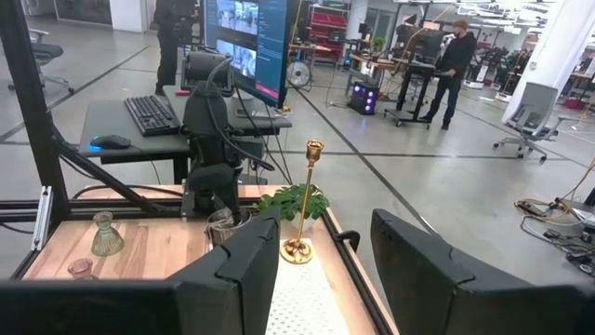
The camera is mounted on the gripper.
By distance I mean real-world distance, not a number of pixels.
Query: Work out how far point (130, 199) is from point (505, 201). A rough figure will do.
Result: About 3.5 meters.
Query: which of point (505, 201) and point (442, 169) does the camera see from farther away
Result: Point (442, 169).
Query: Estimate how far from the lens point (505, 207) is. A rough figure will do.
Result: About 3.0 meters.
Query: How far is it from point (442, 169) over to point (536, 109)? A rough figure will do.
Result: About 2.0 meters.
